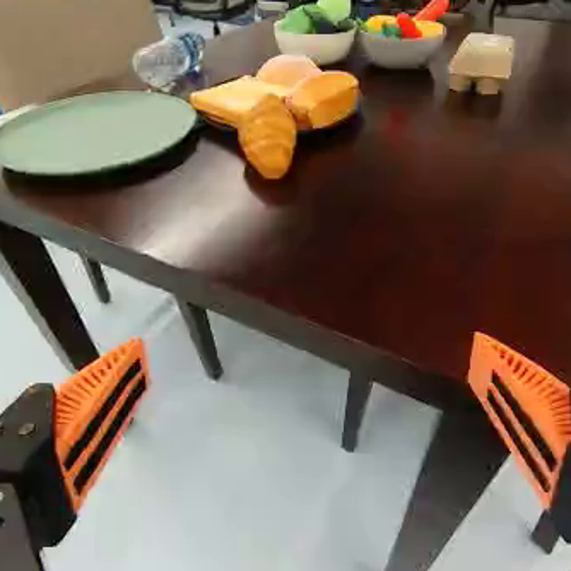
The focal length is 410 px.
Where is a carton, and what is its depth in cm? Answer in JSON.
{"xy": [482, 65], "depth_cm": 63.9}
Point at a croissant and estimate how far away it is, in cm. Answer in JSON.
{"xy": [267, 137], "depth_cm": 45.3}
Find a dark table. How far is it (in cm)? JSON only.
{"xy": [378, 252], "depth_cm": 36.4}
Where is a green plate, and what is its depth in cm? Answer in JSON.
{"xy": [91, 134], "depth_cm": 54.7}
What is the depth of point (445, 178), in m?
0.461
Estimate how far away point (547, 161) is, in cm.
48.6
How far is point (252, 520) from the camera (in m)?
0.829
